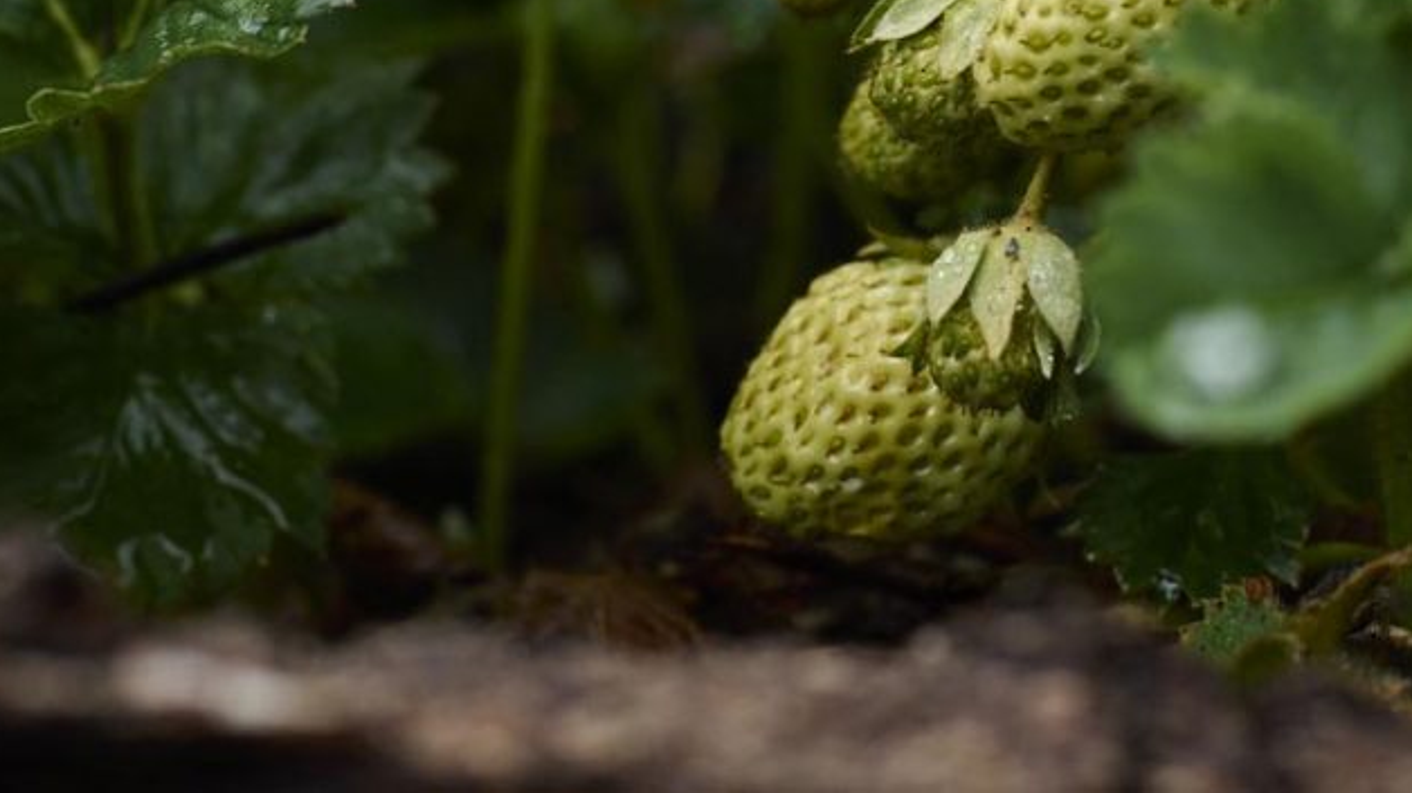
Does a 0.035 metres opening suffice to grasp the green calyx at 1003,317 across its width? Reply YES or NO.
Answer: YES.
What does the unripe green strawberry at 864,421 measure across?
Answer: Roughly 0.026 metres.
